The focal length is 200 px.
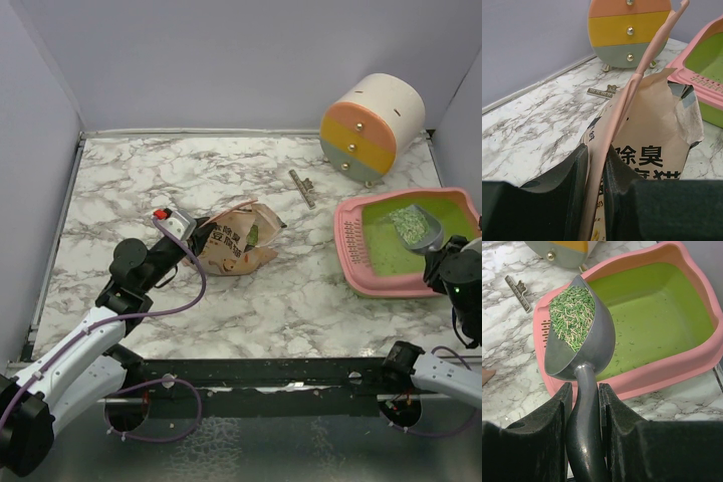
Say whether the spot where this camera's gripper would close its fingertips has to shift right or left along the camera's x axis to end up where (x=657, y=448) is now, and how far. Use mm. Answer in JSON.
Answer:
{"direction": "right", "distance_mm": 21}

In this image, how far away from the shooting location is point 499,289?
571mm

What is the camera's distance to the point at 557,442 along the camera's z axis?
0.082 m

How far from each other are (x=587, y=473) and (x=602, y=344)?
3.55 inches

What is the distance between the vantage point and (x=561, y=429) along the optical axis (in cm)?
9.2

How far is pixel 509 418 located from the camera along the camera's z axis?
0.453 metres

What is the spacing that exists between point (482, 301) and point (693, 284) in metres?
0.560

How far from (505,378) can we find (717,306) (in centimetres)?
47.9

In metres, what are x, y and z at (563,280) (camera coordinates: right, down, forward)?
(-0.113, -0.231, 0.559)

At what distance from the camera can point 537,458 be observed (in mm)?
56

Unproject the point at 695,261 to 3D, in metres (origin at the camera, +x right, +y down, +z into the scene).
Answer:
(0.223, -0.240, 0.479)

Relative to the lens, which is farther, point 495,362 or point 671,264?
point 495,362

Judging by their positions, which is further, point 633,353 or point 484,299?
point 484,299

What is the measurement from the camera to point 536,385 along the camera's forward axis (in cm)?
47.1

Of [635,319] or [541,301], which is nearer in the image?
[541,301]

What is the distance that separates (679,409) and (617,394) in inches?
6.19

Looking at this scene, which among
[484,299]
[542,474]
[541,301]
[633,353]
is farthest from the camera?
[484,299]

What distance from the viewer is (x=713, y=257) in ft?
1.362

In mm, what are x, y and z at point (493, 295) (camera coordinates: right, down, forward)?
(-321, -192, 565)

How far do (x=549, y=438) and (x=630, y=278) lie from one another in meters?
0.459

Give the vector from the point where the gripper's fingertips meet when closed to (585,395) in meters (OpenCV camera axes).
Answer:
(0.001, 0.003, -0.023)

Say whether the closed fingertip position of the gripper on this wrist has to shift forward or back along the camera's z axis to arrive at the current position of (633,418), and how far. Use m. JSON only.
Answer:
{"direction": "back", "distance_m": 0.067}

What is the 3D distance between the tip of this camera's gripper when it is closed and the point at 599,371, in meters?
0.021

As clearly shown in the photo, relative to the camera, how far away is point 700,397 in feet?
1.418

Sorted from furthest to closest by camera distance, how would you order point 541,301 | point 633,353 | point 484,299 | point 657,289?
point 484,299, point 657,289, point 633,353, point 541,301

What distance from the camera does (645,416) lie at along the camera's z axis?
0.430 m

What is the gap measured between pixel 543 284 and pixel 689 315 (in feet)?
1.305
